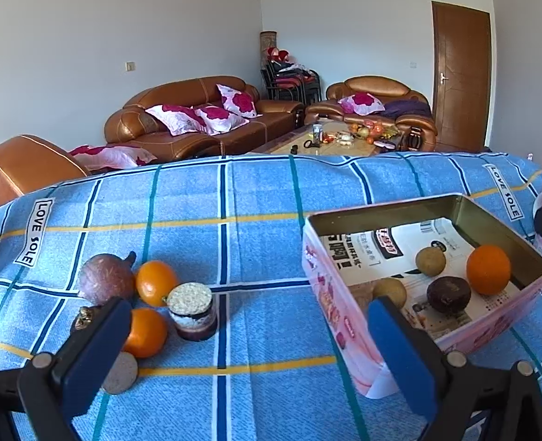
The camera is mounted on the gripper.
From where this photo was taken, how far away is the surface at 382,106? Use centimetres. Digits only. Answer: 300.6
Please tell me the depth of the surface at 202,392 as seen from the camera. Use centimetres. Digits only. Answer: 14.8
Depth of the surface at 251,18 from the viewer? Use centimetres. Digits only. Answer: 344.9
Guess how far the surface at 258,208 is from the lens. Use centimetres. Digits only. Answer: 29.0
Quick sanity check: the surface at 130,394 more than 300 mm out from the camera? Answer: no
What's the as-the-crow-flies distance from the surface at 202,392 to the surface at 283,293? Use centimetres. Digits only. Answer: 10.4
